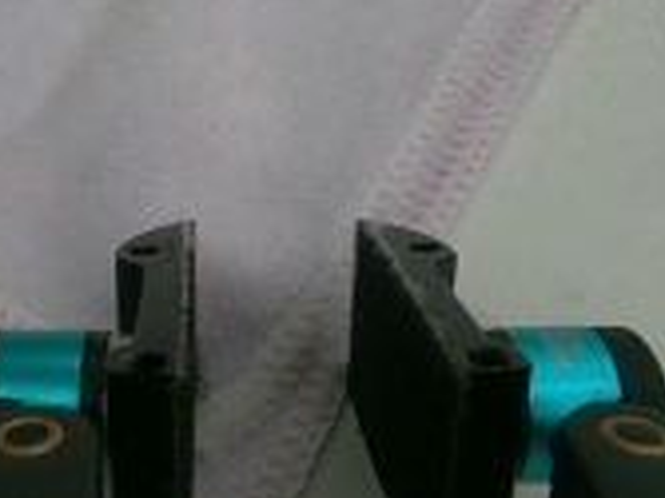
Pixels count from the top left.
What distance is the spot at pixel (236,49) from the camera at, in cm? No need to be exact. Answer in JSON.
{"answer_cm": 14}

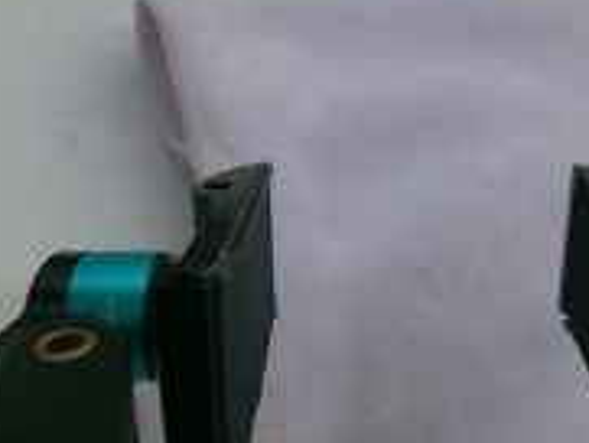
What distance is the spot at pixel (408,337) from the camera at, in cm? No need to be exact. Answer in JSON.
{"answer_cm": 14}

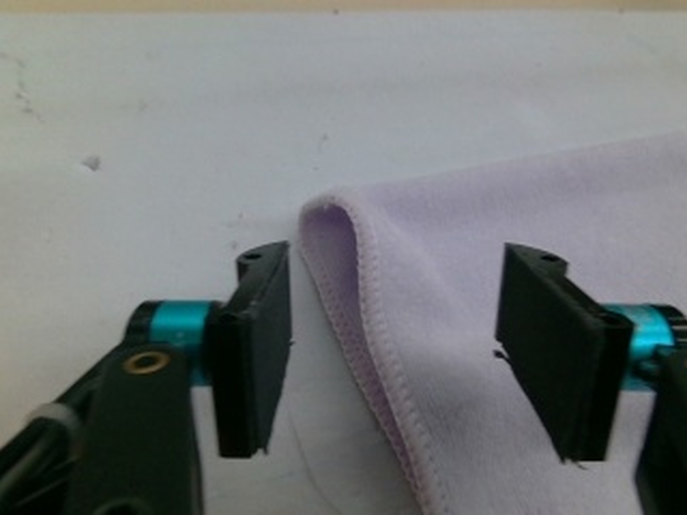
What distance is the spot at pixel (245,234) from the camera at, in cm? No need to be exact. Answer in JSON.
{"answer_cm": 15}

